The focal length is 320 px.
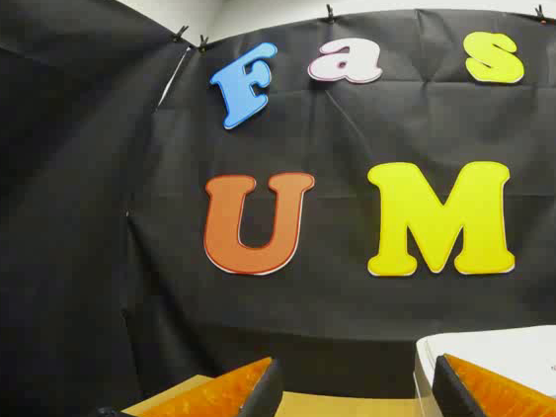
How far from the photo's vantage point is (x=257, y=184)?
796mm

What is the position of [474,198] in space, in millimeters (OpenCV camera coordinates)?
(425, -33, 593)

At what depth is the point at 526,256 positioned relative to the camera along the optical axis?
1.676ft

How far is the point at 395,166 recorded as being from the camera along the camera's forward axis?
679 mm

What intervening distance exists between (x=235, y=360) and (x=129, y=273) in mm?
379

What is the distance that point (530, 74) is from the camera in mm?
598

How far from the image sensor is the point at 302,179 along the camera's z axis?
29.83 inches

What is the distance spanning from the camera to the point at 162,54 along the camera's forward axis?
94.9 centimetres

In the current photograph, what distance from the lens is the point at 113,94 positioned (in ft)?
2.635

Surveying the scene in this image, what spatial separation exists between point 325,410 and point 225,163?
722 millimetres

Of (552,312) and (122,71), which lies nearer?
(552,312)

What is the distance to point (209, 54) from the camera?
1015 millimetres

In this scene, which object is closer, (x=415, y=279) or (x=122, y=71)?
(x=415, y=279)

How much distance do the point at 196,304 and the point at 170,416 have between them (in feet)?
2.270

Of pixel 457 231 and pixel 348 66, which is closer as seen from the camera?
pixel 457 231

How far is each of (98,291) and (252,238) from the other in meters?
0.450

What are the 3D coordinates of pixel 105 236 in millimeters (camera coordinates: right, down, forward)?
(-475, 71, 757)

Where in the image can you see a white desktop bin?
(524, 374)
